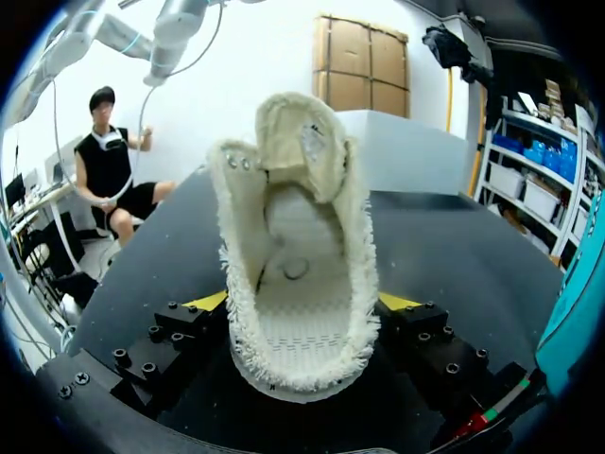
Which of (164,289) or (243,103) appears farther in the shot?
(243,103)

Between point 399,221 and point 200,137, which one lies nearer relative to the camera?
point 399,221

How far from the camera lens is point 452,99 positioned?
35.78 inches

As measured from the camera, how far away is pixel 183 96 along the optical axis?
110.7cm

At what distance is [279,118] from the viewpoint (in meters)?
0.132

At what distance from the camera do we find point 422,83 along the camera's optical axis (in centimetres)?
112.0

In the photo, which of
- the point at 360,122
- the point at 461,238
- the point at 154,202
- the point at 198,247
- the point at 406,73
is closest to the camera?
the point at 198,247

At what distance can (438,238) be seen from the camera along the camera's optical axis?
0.683ft

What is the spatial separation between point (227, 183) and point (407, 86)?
6.077 ft

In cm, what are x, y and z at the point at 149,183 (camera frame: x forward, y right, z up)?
(100.7, -99.4, 26.1)

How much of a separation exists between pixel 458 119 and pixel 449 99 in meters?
0.166

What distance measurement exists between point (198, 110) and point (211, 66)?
0.367 m

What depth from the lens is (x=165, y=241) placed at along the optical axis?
18.2 cm

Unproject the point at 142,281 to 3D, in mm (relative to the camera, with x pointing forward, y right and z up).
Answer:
(127, -138, -49)

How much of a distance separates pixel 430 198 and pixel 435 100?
1.378 metres

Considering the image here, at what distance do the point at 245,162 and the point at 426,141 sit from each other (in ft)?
1.141

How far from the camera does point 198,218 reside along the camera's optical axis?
0.231 m

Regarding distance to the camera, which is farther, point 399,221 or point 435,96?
point 435,96

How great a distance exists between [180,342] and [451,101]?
1.662m

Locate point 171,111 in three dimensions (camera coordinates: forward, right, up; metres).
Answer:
(1.138, -1.031, 0.887)

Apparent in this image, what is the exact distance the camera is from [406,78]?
119.4cm

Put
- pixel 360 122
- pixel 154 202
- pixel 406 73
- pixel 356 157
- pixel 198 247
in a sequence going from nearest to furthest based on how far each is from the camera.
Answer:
pixel 356 157 < pixel 198 247 < pixel 360 122 < pixel 154 202 < pixel 406 73

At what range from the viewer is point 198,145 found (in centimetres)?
133.1
